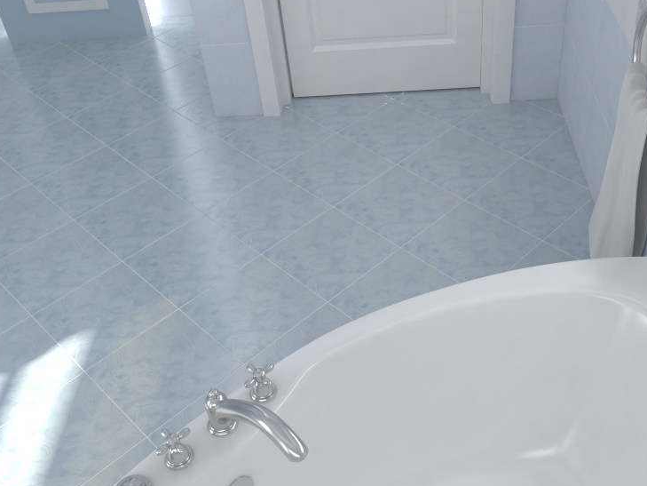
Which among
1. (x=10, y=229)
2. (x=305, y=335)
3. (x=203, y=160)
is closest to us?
(x=305, y=335)

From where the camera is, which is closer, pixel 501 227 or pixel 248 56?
pixel 501 227

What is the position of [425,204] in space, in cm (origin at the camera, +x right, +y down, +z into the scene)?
(36, -14, 277)

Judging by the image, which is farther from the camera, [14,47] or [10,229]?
[14,47]

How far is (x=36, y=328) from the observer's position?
2.52 metres

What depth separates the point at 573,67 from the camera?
9.43 feet

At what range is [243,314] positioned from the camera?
97.2 inches

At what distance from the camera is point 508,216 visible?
268cm

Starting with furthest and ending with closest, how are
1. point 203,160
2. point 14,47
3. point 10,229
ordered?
point 14,47 > point 203,160 > point 10,229

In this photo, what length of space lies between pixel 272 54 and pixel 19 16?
1.57 m

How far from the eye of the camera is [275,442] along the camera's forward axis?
1352 millimetres

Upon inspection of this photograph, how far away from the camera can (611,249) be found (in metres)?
2.22

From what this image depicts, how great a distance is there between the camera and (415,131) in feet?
10.2

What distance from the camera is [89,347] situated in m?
2.43

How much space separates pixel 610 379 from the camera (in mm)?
1809

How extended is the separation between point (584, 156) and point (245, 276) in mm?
1283

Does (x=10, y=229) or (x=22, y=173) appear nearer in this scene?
(x=10, y=229)

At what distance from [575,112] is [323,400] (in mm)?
1688

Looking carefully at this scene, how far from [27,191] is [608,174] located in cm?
213

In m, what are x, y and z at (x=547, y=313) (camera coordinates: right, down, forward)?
(0.52, 0.16, 1.82)

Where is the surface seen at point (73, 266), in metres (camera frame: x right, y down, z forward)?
(-0.84, 0.08, 2.72)

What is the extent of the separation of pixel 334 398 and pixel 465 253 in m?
0.95

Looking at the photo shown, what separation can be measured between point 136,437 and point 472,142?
1657 mm
